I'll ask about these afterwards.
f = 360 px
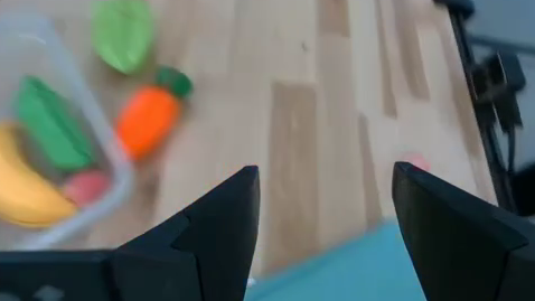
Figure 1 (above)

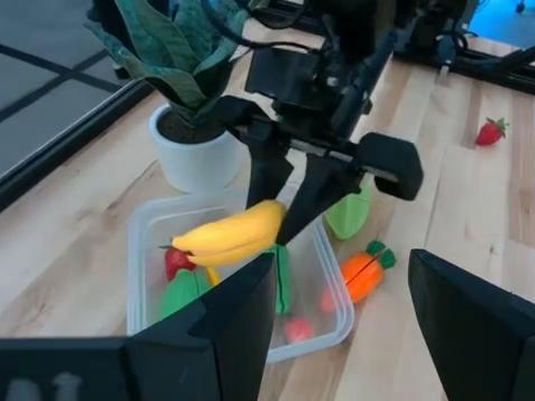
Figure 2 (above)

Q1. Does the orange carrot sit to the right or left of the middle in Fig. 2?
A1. Right

